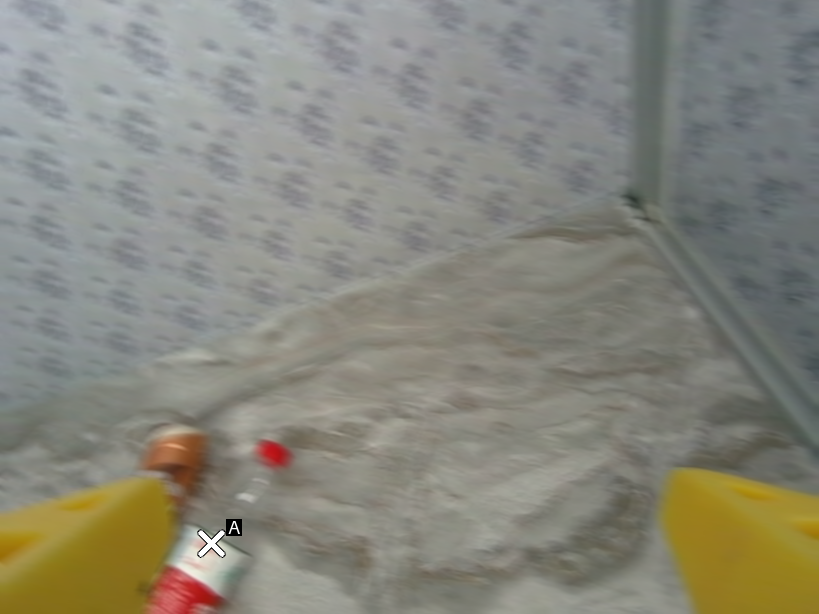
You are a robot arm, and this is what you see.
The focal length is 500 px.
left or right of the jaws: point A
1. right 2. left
2.
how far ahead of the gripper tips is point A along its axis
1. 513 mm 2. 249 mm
2.
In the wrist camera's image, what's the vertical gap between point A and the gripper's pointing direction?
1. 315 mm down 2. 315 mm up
1.
